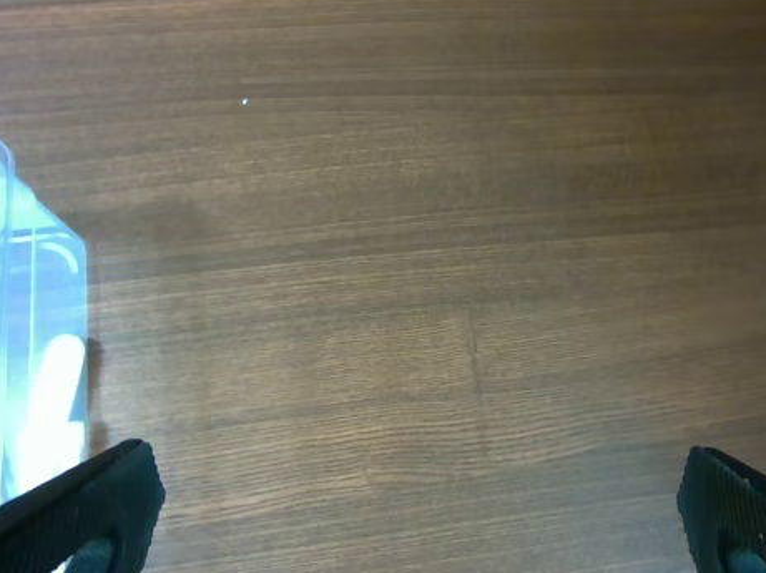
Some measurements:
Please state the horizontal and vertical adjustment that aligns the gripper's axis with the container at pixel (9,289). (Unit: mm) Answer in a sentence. The sideways and vertical offset from the gripper's axis to the container at pixel (9,289) is 191 millimeters left and 39 millimeters down.
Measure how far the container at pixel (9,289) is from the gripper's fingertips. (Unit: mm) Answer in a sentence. From the end effector fingertips to the container it is 244 millimeters.
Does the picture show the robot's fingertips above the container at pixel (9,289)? No.
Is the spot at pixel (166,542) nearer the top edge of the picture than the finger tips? No.
